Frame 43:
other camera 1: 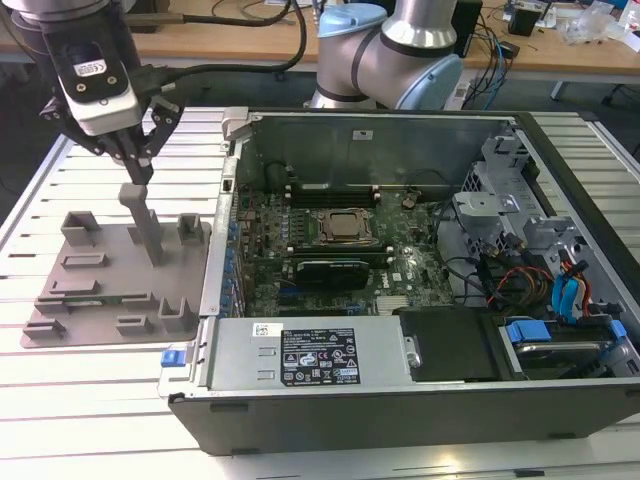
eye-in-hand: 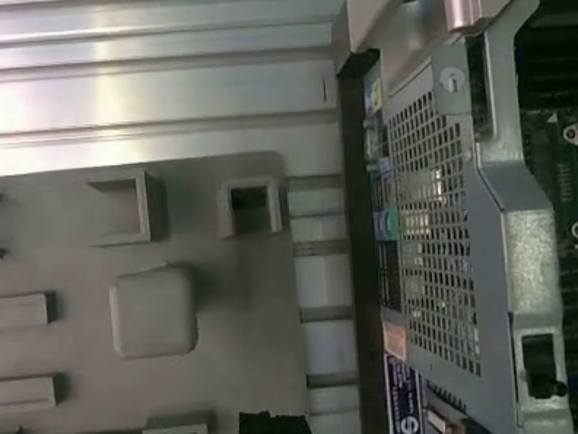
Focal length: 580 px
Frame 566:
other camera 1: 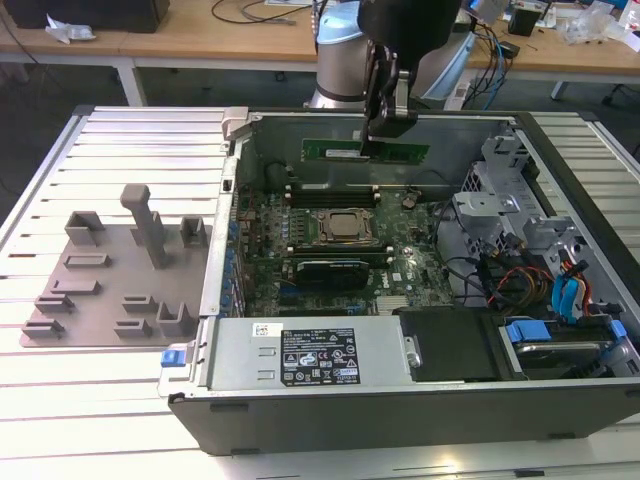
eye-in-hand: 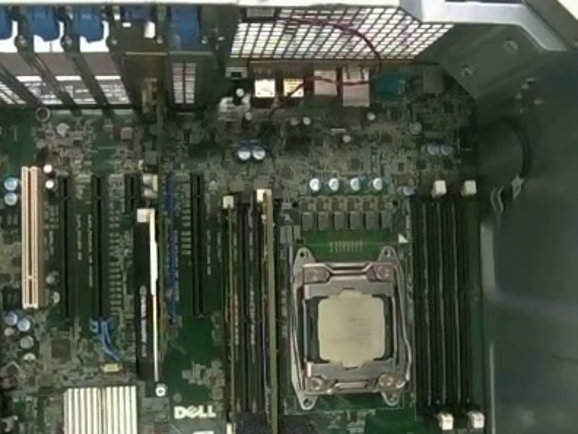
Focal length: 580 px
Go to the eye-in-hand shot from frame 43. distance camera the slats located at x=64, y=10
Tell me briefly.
It's 339 mm away.
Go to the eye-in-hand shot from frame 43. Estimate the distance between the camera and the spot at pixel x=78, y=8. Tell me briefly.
Around 340 mm.
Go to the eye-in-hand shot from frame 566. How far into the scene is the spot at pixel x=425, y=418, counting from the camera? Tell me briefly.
The camera is 383 mm from the spot at pixel x=425, y=418.
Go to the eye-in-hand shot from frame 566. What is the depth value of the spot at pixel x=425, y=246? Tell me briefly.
389 mm or so.
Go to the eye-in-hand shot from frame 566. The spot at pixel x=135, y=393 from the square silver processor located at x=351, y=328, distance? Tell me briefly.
My estimate is 140 mm.
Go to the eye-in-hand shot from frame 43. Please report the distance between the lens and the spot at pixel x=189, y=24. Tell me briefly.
Looks like 347 mm.
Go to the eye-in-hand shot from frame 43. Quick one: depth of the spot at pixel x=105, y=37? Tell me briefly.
I'd say 341 mm.
